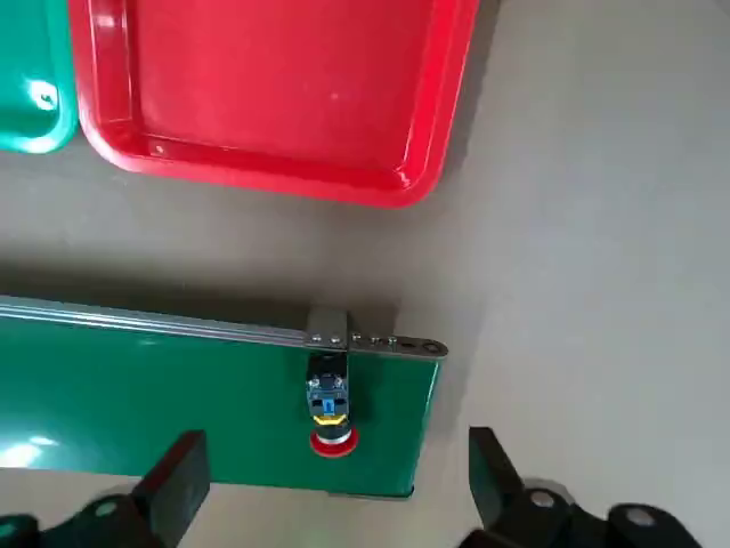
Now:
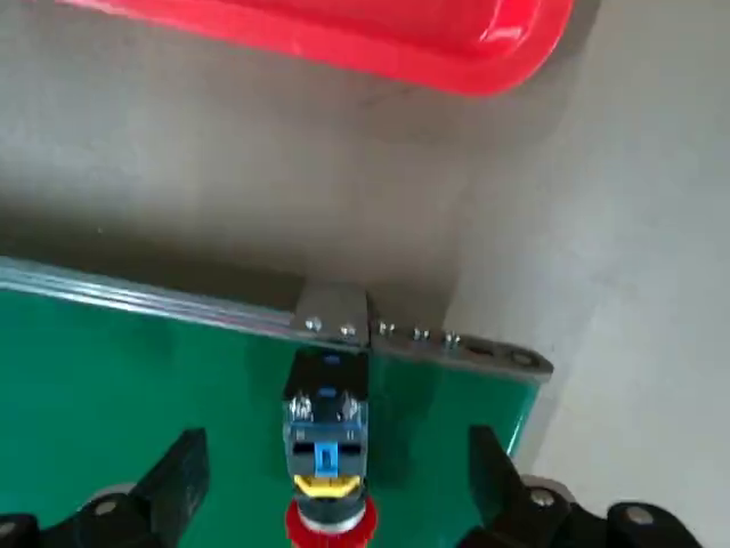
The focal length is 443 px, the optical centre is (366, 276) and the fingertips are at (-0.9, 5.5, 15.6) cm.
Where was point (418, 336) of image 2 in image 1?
[373, 340]
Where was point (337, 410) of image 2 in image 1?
[332, 383]
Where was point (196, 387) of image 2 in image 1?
[254, 375]
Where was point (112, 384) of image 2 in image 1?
[204, 376]
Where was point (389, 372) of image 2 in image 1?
[358, 361]
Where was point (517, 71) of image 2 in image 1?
[416, 196]
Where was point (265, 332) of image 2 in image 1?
[290, 345]
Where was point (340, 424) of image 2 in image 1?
[334, 389]
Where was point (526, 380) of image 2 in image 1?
[433, 360]
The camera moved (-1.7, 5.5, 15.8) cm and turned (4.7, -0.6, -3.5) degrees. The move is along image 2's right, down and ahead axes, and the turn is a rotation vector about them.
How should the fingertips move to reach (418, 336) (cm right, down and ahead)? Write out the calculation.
In image 1: (373, 340)
Lens distortion: small
With the camera's turn undone = (373, 340) rotated by (-4.7, 0.6, 3.5) degrees = (373, 378)
Parallax in x = 373 - 418 = -45 px
Pixels from centre = 373 - 366 = 7 px
Depth = (focal length * move right - pixels from centre * move ahead) / parallax = (443 * (-1.7) - 7 * 15.8) / (-45) = (-753.1 - 110.6) / (-45) = -863.7 / (-45) = 19.2 cm
Right of the camera = (x - centre x) * depth / focal length = (418 - 366) * 19.2 / 443 = 2.3 cm
Down from the camera = (y - centre y) * depth / focal length = (336 - 276) * 19.2 / 443 = 2.6 cm
Offset = (right, down, depth) - fingertips = (2.3, 2.6, 19.2) - (-0.9, 5.5, 15.6) = (3.2, -2.9, 3.6) cm
Between the fingers? no
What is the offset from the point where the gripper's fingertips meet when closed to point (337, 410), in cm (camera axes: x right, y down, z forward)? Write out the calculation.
In image 1: (332, 383)
Lens distortion: small, but the shift is too small to rely on once the turn is undone
Depth ~ 15.3 cm
Right of the camera = (x - centre x) * depth / focal length = (337 - 366) * 15.3 / 443 = -1.0 cm
Down from the camera = (y - centre y) * depth / focal length = (410 - 276) * 15.3 / 443 = 4.6 cm
Offset = (right, down, depth) - fingertips = (-1.0, 4.6, 15.3) - (-0.9, 5.5, 15.6) = (-0.1, -0.9, -0.3) cm
Between the fingers? yes
